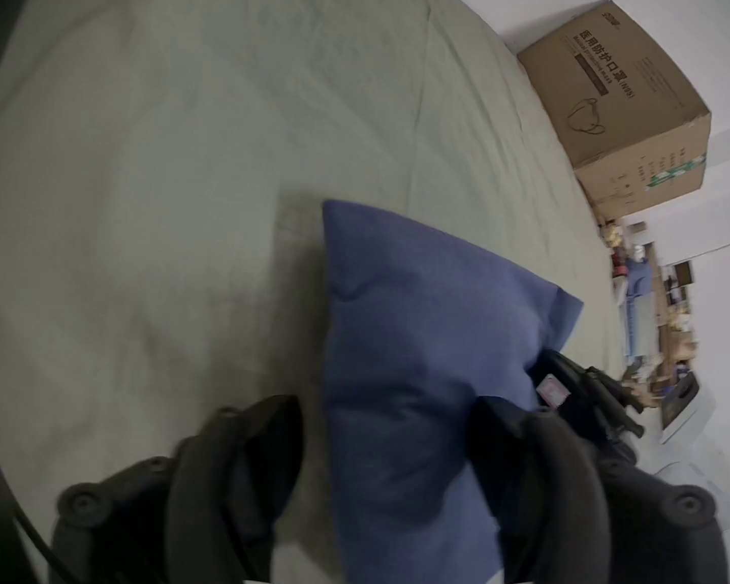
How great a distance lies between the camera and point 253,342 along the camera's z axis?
101mm

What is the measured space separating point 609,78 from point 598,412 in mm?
973

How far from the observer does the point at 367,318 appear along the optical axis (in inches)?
4.22

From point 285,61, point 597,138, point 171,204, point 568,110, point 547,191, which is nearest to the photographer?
point 171,204

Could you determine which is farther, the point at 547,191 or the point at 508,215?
the point at 547,191

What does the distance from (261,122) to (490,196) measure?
19.7 centimetres

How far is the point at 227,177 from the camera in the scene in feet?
0.342

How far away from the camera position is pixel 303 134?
0.129 m

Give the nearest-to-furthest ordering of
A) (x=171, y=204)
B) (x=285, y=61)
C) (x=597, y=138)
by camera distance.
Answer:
(x=171, y=204)
(x=285, y=61)
(x=597, y=138)

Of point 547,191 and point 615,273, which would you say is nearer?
point 547,191

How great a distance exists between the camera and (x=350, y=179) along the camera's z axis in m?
0.141

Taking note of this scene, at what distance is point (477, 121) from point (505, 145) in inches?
2.36

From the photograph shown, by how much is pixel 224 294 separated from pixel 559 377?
0.206 meters

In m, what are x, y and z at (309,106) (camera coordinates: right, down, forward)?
(-0.033, -0.100, 0.134)

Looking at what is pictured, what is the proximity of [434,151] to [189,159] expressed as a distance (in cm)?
16.5

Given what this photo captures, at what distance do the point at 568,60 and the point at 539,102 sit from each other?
0.273 meters

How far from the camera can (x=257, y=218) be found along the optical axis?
4.33 inches

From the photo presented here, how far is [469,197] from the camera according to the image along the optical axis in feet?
0.674

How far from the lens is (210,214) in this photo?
99 mm

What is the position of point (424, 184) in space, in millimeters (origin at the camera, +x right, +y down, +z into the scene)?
(38, -70, 176)

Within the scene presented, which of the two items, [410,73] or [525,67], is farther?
[525,67]

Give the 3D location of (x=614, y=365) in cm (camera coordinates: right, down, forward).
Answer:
(59.8, 19.2, 50.9)

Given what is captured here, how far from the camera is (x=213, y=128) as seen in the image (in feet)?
0.337
